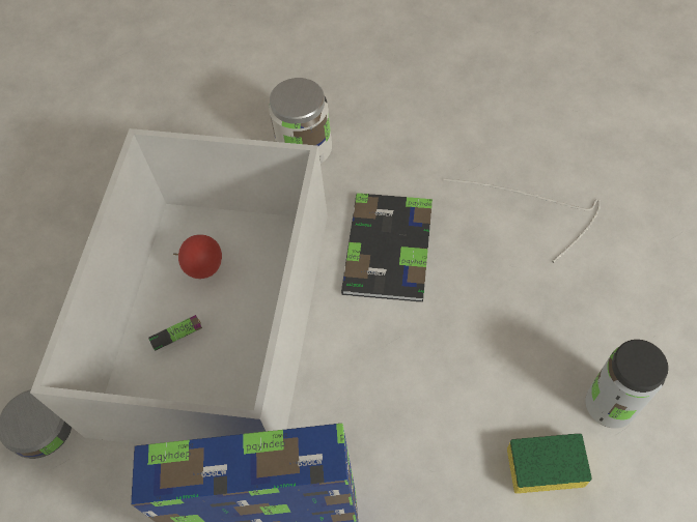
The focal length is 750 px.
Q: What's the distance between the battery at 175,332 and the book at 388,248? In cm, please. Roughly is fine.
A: ~32 centimetres
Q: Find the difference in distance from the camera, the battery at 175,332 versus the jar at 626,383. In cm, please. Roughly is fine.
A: ~20 centimetres
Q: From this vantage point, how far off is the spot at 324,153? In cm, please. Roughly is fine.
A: ~118 centimetres
